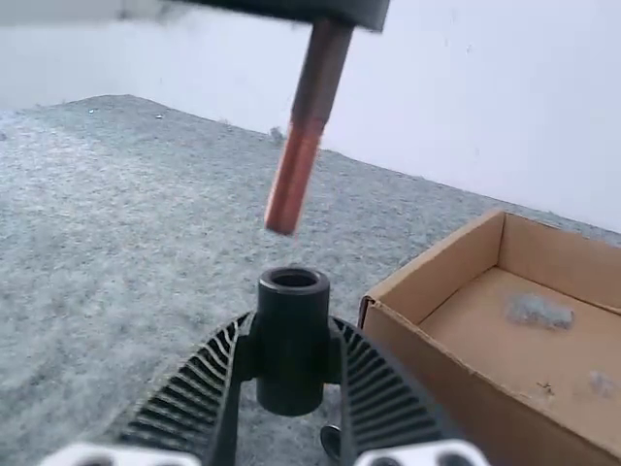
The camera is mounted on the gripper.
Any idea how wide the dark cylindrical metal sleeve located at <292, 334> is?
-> 18 millimetres
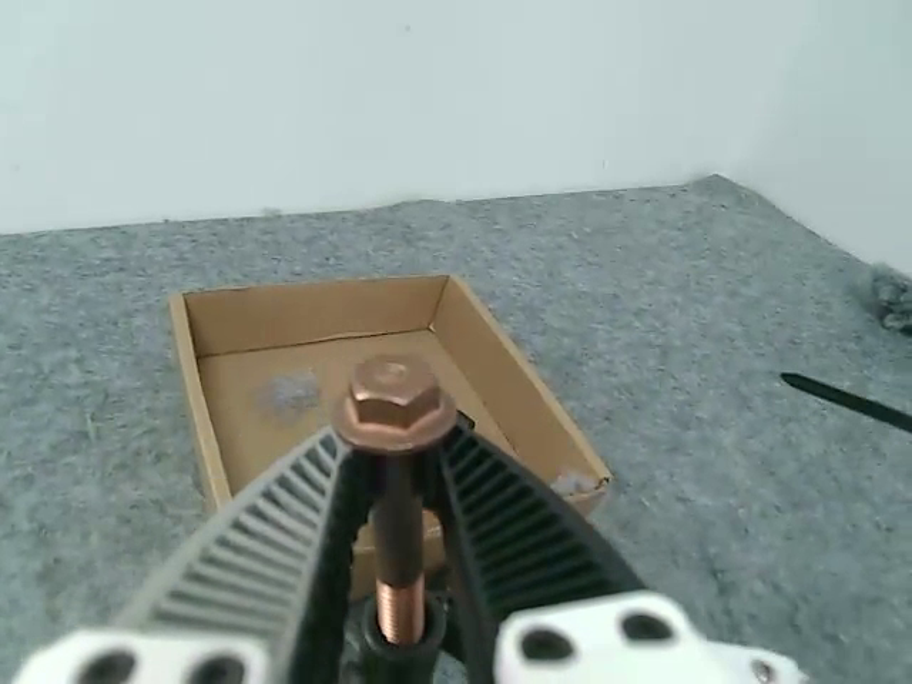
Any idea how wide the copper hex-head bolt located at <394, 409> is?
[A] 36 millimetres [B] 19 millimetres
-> B
